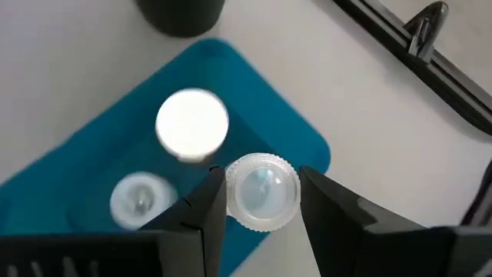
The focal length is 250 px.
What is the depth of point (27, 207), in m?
0.16
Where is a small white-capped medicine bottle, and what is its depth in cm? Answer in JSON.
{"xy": [261, 193], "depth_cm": 10.7}
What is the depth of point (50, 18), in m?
0.23
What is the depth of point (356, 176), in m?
0.24
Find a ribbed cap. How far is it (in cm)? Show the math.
Position in the image: (286, 171)
Endpoints: (262, 153), (262, 231)
Span in pixels = 231 - 153 = 78 px
Real span ~ 3.3 cm
Depth = focal length * real span / span in pixels = 250 * 3.3 / 78 = 10.6 cm
